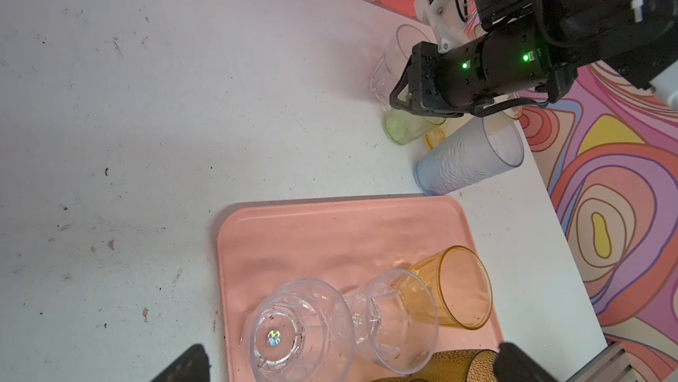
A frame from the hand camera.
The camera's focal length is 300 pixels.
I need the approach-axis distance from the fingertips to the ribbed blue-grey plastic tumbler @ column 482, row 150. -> 28.9 cm
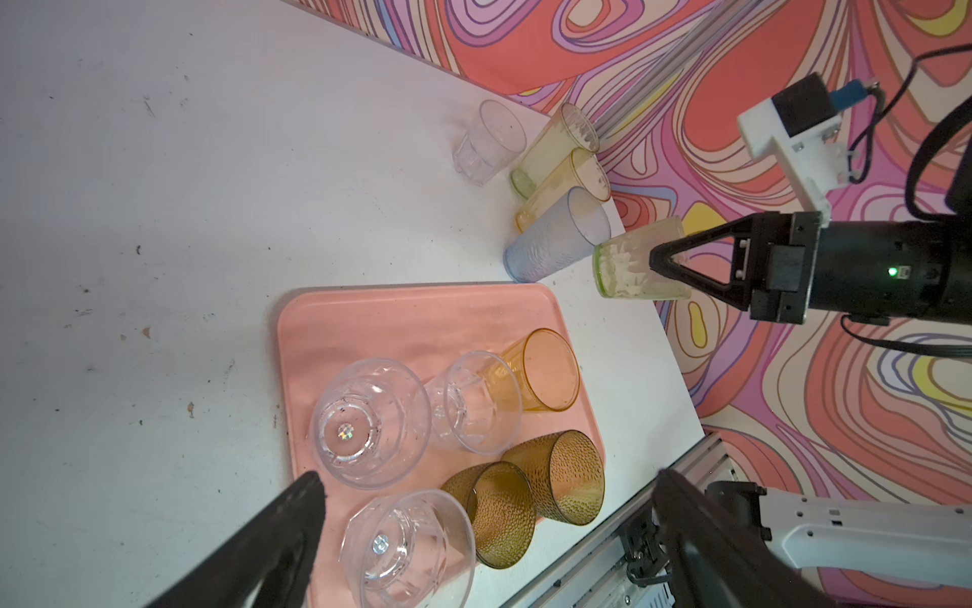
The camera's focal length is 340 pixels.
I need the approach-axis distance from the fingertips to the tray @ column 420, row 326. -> 27.0 cm
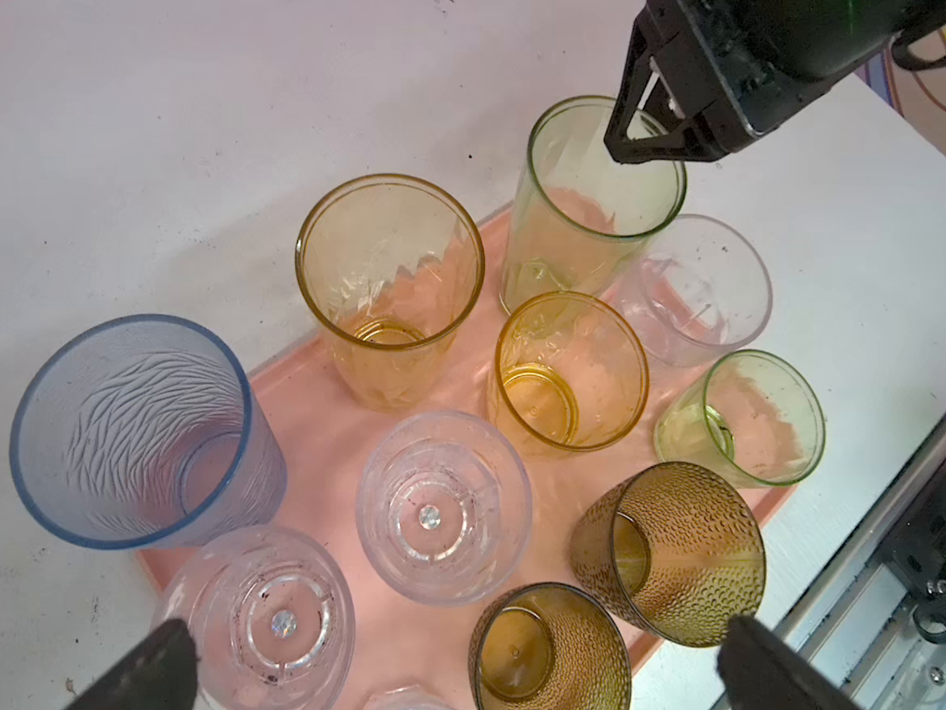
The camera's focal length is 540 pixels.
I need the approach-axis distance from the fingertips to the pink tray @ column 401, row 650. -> 13.8 cm
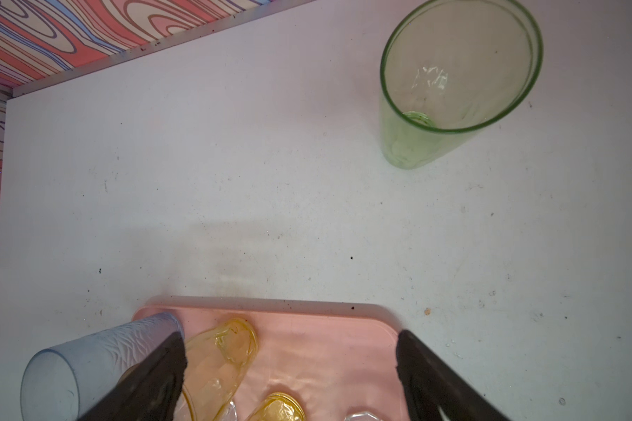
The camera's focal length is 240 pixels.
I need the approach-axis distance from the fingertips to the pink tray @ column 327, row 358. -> 11.7 cm
